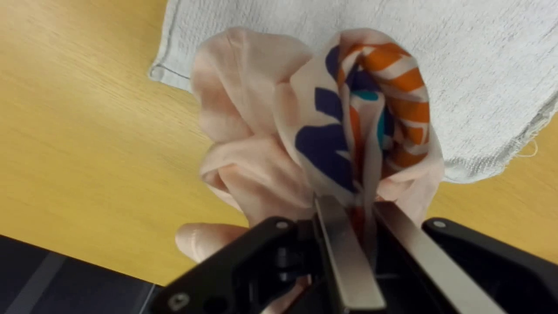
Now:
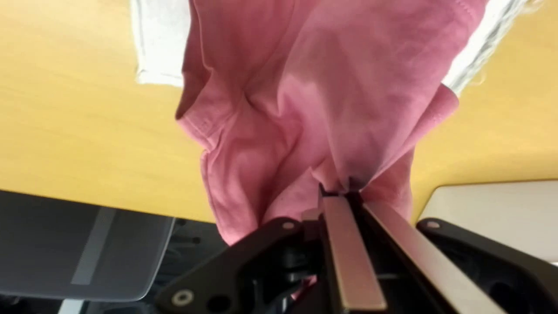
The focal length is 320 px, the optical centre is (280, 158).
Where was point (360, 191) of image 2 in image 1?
on the gripper
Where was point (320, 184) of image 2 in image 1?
moved
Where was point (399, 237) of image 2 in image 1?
on the gripper
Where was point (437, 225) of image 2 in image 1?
on the gripper
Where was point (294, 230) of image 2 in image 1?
on the gripper
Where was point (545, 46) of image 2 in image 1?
out of view
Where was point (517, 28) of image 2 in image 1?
out of view
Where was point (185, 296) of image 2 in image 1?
on the gripper
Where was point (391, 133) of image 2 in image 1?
moved
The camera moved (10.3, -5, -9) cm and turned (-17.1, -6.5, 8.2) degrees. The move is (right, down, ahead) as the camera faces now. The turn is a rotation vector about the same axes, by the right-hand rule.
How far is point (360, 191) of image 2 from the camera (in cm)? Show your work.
In image 1: it moves with the camera, so can't triangulate
Depth ≈ 15.1 cm
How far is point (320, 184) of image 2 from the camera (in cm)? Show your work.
In image 1: it moved, so can't triangulate
Depth ≈ 15.9 cm
